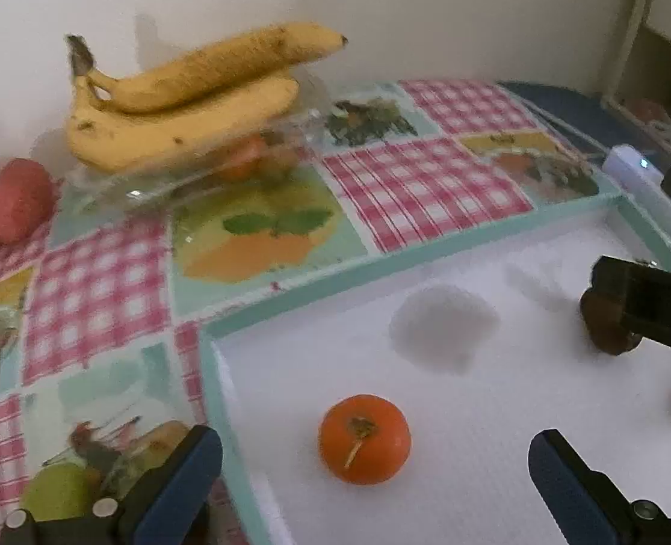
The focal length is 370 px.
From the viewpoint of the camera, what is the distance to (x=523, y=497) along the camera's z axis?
4.97 inches

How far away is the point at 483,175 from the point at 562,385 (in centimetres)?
16.7

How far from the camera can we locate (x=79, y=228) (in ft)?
0.836

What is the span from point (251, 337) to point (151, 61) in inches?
11.88

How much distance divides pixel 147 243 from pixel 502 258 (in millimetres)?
230

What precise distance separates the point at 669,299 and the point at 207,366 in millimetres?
172

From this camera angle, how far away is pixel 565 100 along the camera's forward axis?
39.9 centimetres

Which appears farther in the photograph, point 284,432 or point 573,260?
point 573,260

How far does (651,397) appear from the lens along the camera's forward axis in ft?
0.481

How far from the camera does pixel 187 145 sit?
0.207m

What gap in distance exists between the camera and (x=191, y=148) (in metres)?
0.207

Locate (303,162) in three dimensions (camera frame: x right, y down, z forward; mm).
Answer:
(-26, -87, 281)

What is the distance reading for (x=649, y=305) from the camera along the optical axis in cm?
8.8

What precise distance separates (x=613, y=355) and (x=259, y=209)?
236mm

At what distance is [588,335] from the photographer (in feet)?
0.568

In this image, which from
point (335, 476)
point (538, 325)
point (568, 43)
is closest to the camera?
point (335, 476)

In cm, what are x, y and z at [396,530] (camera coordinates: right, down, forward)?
(2.3, 10.5, 12.3)

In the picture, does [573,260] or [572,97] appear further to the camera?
[572,97]

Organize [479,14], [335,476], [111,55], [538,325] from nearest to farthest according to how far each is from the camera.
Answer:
[335,476]
[538,325]
[111,55]
[479,14]

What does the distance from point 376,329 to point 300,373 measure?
43 millimetres

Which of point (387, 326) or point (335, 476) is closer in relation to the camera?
point (335, 476)

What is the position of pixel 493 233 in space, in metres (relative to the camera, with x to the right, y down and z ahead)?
(0.086, -0.023, 0.189)

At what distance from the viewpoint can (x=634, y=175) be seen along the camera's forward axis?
0.257 m
